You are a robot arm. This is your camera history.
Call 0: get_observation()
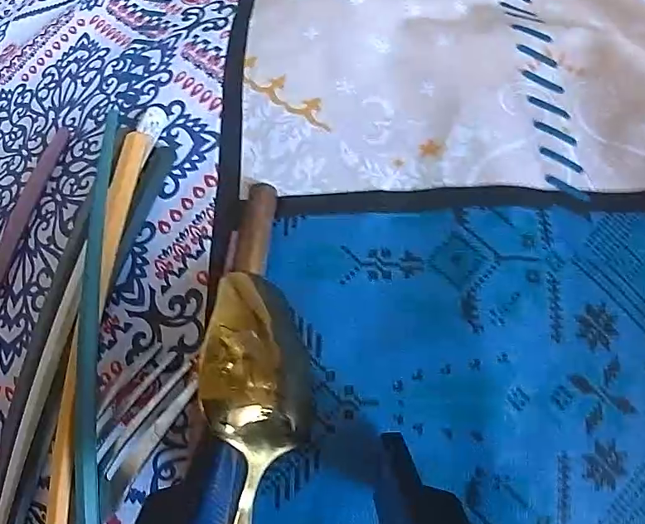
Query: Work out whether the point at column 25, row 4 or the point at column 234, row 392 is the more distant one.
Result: the point at column 25, row 4
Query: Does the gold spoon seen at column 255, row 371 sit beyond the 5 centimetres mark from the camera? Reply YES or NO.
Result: YES
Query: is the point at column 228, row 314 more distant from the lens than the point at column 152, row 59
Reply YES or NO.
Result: NO
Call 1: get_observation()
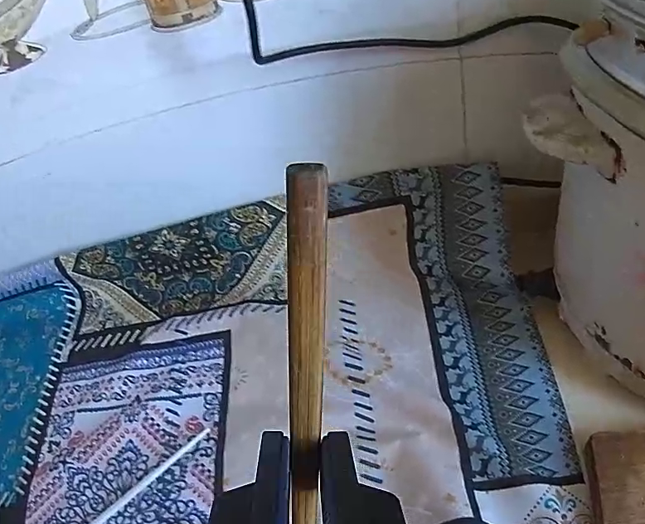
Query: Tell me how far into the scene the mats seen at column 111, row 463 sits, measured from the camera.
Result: 34.7 centimetres
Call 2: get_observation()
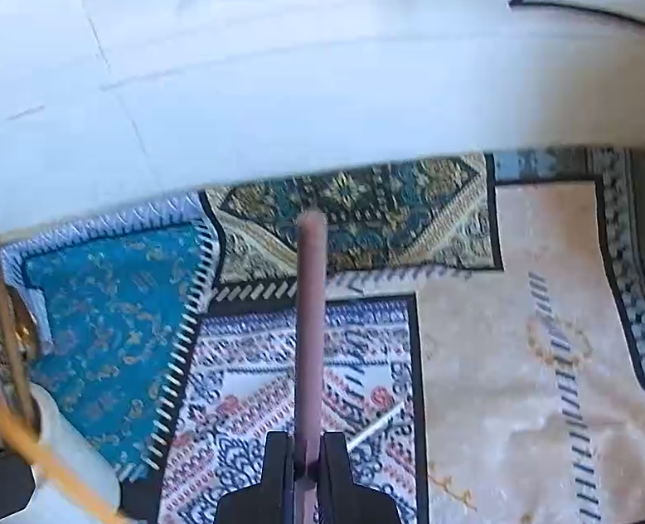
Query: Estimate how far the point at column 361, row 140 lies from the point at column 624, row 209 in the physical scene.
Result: 22.3 centimetres
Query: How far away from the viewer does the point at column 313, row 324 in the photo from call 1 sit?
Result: 9.9 centimetres
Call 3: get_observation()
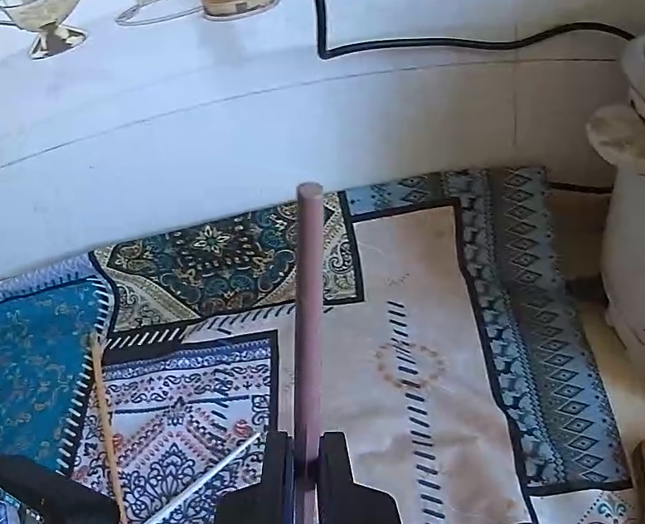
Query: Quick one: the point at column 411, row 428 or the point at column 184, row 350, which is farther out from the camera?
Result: the point at column 184, row 350
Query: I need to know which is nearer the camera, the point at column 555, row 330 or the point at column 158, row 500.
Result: the point at column 158, row 500
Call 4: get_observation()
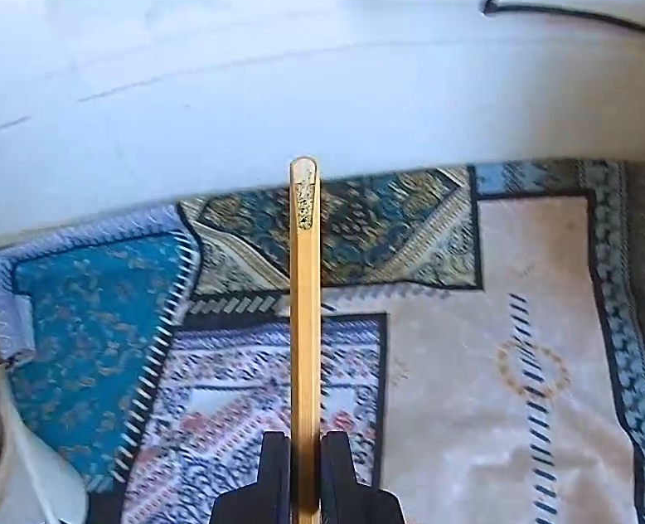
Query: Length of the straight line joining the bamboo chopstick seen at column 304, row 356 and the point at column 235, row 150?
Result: 30.8 centimetres
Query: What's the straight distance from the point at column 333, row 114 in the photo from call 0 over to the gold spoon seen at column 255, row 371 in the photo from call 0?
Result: 8.7 centimetres
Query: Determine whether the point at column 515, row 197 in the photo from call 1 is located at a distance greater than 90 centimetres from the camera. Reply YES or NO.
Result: NO
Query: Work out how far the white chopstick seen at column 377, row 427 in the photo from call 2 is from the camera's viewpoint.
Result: 31.3 centimetres
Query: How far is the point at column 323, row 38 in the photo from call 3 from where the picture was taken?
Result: 28.7 centimetres
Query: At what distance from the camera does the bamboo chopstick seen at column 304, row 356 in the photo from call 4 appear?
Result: 11.9 centimetres
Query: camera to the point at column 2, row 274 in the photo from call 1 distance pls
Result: 48.4 centimetres
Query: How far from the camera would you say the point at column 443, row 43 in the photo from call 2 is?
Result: 33.8 centimetres
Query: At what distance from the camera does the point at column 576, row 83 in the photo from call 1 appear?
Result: 26.0 centimetres
